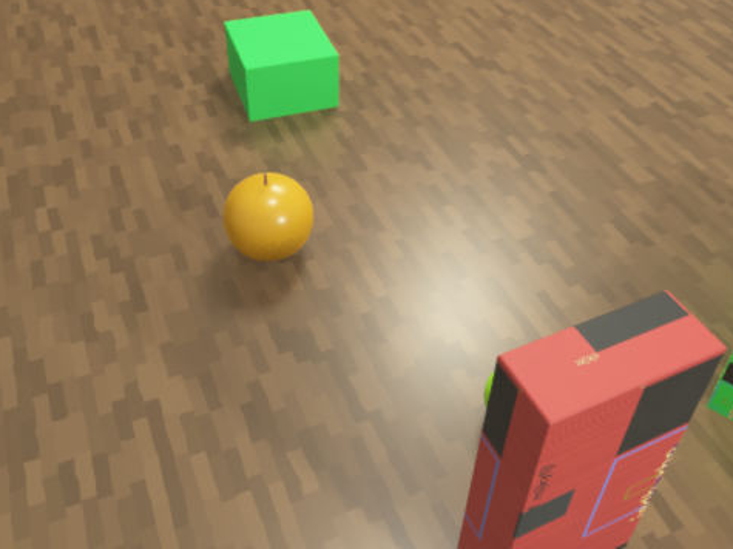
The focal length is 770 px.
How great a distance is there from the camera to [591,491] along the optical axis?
357 millimetres

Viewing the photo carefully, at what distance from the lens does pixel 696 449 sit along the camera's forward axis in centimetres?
48.5

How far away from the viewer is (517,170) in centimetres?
67.7

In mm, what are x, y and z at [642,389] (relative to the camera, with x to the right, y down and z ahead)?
(108, 44, 307)

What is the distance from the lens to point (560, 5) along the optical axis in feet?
2.976

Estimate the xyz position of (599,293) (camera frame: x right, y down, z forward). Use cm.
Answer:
(17.2, 1.3, 57.5)

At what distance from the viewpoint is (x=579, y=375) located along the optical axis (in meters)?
0.306

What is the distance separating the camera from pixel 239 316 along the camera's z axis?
0.551m

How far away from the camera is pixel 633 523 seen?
1.372 feet

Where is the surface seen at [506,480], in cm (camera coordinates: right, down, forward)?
(6.0, 8.8, 34.1)

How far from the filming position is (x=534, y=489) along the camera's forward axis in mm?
326

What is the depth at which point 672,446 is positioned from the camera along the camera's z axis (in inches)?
14.43
